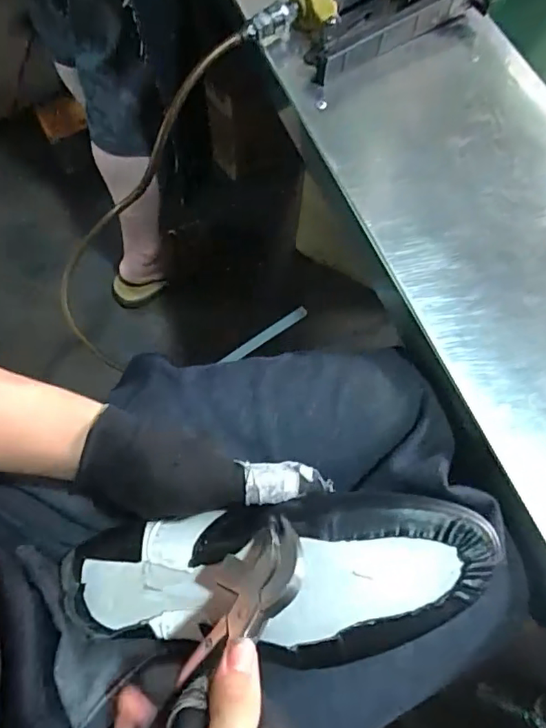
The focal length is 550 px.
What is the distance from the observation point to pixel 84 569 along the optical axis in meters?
0.376

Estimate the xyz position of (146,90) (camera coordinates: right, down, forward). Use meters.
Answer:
(-0.187, -0.398, 0.801)

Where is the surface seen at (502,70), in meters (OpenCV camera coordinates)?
(0.213, -0.272, 0.528)

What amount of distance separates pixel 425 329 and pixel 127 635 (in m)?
0.307

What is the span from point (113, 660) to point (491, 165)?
480 mm

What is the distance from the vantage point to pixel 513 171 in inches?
18.87

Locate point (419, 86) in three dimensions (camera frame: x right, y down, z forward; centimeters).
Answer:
(13.6, -25.9, 52.7)

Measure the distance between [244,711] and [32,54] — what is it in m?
1.279

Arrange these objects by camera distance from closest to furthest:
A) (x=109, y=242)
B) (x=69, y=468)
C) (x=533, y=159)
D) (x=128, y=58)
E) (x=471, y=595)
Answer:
(x=471, y=595), (x=69, y=468), (x=533, y=159), (x=128, y=58), (x=109, y=242)

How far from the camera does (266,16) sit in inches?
20.36

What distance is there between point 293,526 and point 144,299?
96.2 centimetres

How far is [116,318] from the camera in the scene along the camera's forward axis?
4.166ft

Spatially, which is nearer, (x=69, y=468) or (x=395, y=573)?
(x=395, y=573)

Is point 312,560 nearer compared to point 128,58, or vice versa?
point 312,560

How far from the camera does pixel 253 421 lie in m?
0.402

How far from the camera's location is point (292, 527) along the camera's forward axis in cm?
31.6

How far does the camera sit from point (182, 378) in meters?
0.434

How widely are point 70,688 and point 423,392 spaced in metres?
0.311

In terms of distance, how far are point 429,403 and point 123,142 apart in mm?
687

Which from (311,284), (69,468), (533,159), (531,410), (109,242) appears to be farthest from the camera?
(311,284)

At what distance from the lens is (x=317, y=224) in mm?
1158

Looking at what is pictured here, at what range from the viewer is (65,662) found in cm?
33.9

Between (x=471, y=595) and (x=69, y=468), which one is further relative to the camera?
(x=69, y=468)
